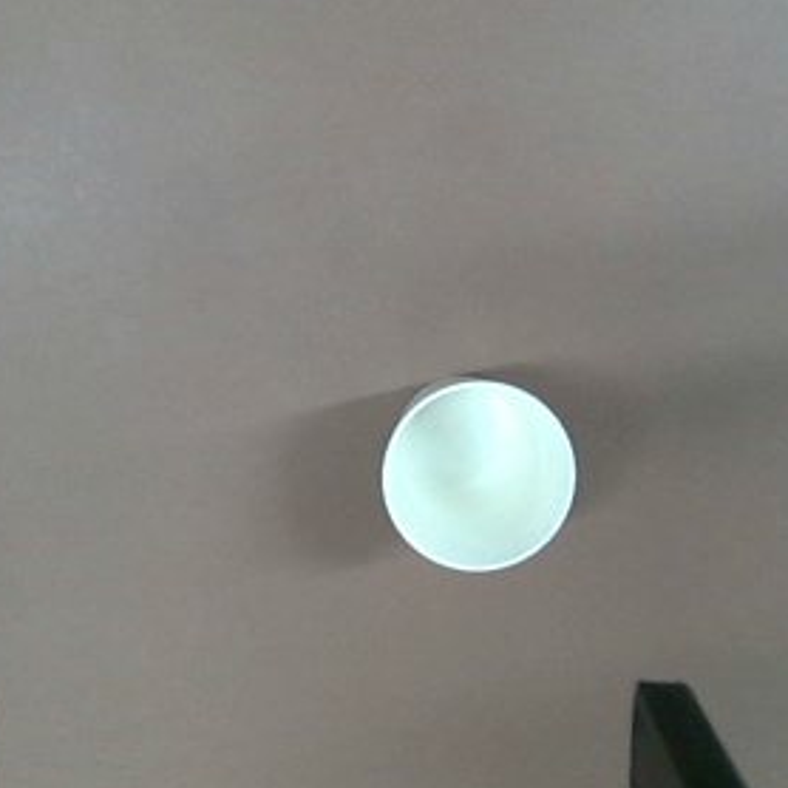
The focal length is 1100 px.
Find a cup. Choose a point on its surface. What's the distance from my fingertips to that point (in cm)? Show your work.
Where the fingertips would meet: pixel (308, 742), depth ≈ 16.4 cm
Cup: pixel (454, 511), depth ≈ 47.3 cm
Ahead = object depth - fingertip depth = 47.3 - 16.4 = 30.9 cm
Right of the fingertips ≈ 4.4 cm
Down from the fingertips ≈ 1.7 cm
Straight-line distance = √(ahead² + right² + down²) = √(30.9² + 4.4² + 1.7²) = 31.3 cm
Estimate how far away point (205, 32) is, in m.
0.493
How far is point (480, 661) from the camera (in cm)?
53.1
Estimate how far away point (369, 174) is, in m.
0.505
